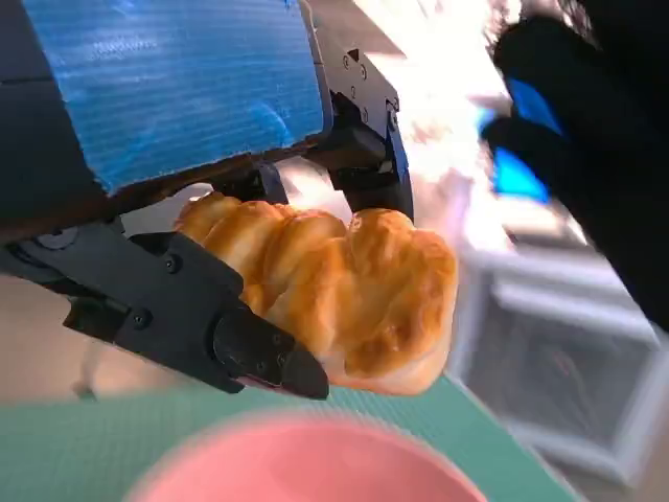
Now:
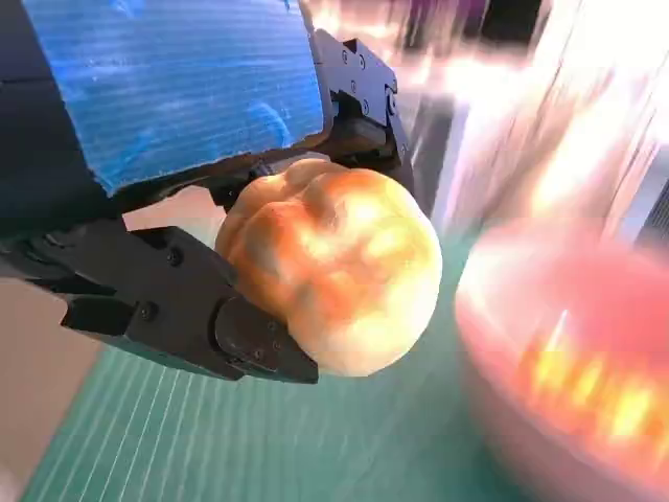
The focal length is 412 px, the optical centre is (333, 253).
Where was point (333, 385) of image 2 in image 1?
out of view
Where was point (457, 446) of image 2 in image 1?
out of view
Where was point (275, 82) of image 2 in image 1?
moved
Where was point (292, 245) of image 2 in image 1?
moved
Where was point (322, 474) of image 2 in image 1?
out of view
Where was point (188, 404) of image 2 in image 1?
out of view
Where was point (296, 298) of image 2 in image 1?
moved
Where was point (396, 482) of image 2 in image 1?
out of view
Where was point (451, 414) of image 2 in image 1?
out of view
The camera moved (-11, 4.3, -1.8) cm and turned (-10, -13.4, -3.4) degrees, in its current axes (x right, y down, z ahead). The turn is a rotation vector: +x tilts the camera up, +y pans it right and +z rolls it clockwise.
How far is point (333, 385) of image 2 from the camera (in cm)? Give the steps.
Same point in image 1: out of view, so can't triangulate
Depth ~ 31.8 cm
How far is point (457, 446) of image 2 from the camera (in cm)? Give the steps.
Same point in image 1: out of view, so can't triangulate
Depth ~ 28.1 cm
